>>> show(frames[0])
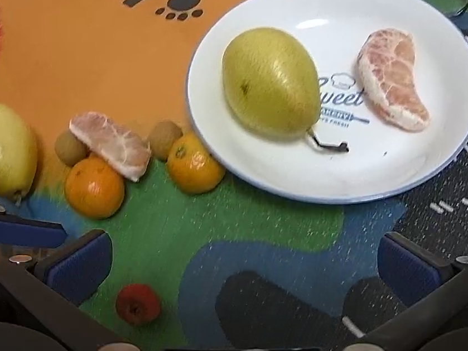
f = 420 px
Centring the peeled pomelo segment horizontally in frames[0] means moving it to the left.
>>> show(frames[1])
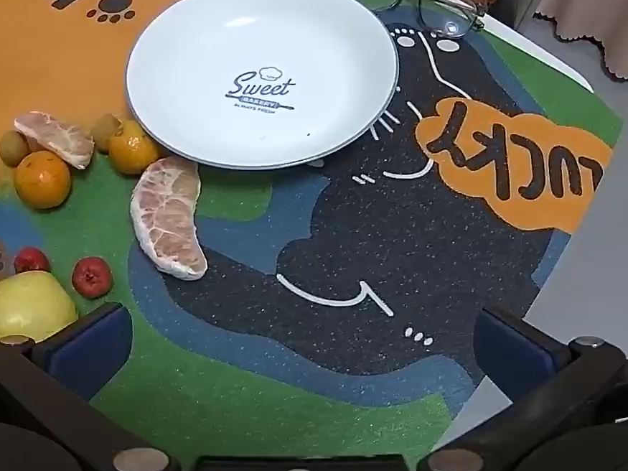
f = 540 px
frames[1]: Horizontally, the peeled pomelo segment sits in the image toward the left.
